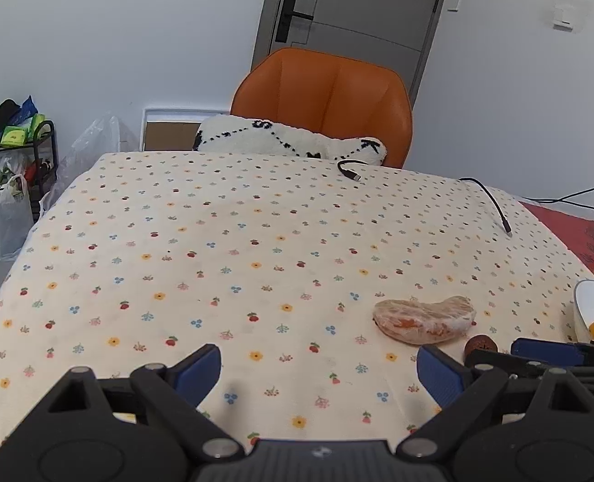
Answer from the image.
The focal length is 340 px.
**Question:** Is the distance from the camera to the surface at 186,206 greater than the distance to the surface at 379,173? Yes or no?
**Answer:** no

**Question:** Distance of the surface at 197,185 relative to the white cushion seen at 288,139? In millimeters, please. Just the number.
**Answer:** 488

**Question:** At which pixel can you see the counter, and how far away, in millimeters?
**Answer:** 188,237, 282 mm

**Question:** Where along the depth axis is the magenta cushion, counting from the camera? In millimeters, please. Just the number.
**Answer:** magenta cushion not visible

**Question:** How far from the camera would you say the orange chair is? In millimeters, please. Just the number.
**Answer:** 876

